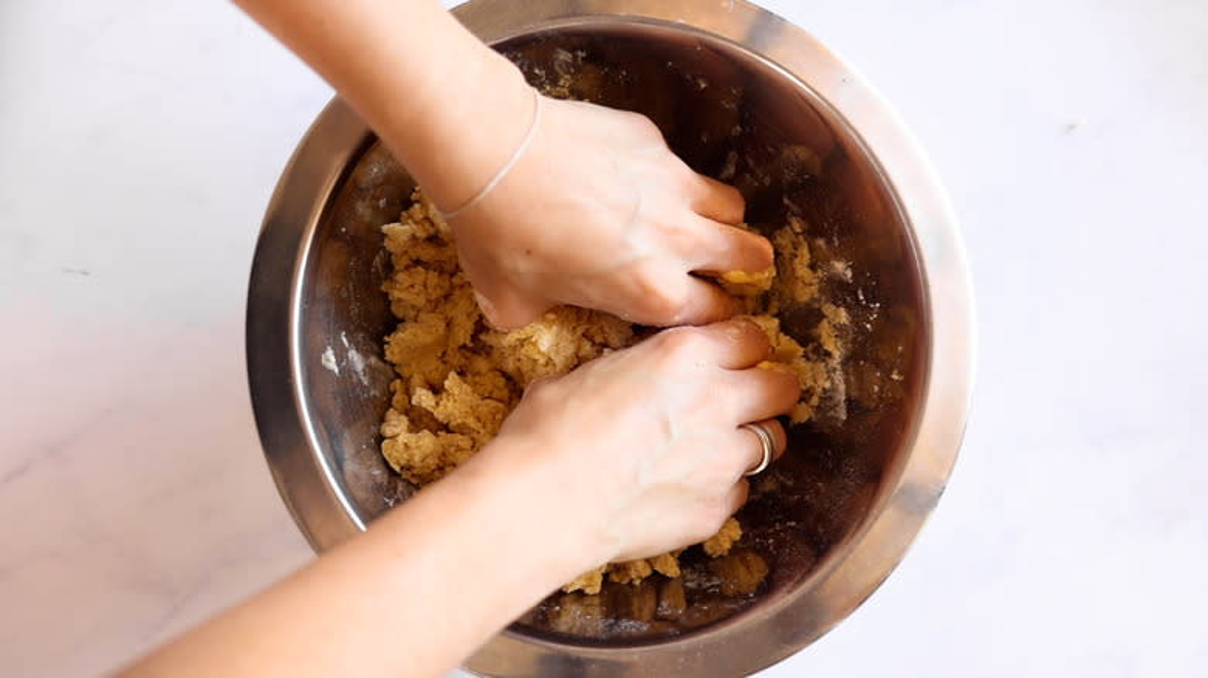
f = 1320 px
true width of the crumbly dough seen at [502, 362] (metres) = 0.19
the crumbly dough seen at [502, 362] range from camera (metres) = 0.55
